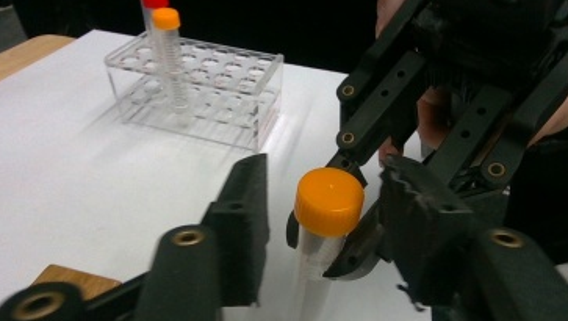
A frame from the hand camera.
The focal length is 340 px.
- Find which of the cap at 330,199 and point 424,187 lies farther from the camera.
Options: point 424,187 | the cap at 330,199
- the cap at 330,199
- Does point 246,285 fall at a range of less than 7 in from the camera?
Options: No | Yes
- Yes
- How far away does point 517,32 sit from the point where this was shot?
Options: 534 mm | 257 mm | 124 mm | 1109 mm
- 124 mm
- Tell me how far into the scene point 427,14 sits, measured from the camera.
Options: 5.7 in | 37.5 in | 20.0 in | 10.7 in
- 5.7 in
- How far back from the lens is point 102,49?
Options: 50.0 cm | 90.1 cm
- 50.0 cm
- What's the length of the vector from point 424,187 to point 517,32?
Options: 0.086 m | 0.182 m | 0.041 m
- 0.086 m
